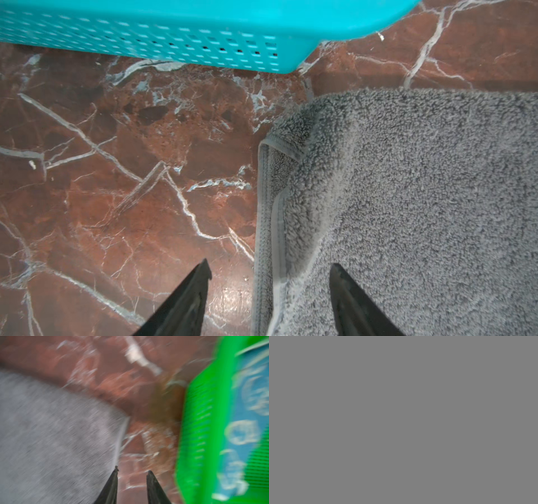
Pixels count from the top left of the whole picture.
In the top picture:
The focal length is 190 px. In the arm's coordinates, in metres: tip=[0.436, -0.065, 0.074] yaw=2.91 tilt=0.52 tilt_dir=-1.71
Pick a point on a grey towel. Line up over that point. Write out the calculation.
Grey towel: pixel (422, 204)
Spot straight below the gripper: (270, 238)
Offset right in the image ≈ 0.112 m
Offset up in the image ≈ 0.027 m
Image right, in the arm's axes = (cos(yaw), sin(yaw)) = (cos(2.91), sin(2.91)) = (-0.973, 0.230)
Image up, in the arm's axes = (-sin(yaw), cos(yaw)) = (-0.230, -0.973)
Move = offset right * image right + offset up * image up = 0.112 * (-0.973, 0.230) + 0.027 * (-0.230, -0.973) = (-0.115, -0.001) m
Target = tip + move = (0.436, -0.065) + (-0.115, -0.001) = (0.321, -0.066) m
Distance to move = sqrt((-0.115)^2 + (-0.001)^2) = 0.115 m
Lined up before the move (within 0.02 m)? 0.115 >= 0.02, so no
